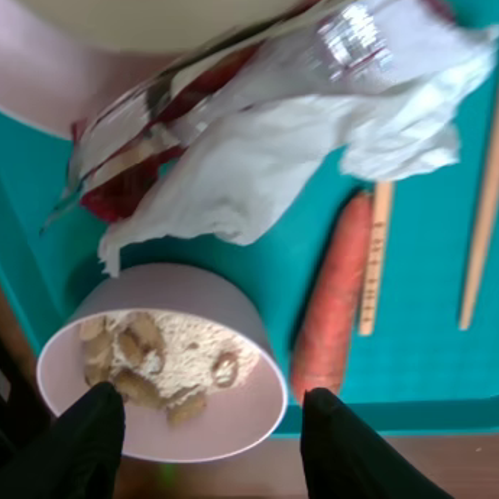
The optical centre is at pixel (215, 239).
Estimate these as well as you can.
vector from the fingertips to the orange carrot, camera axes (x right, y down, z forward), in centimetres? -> (5.4, 1.5, 13.4)
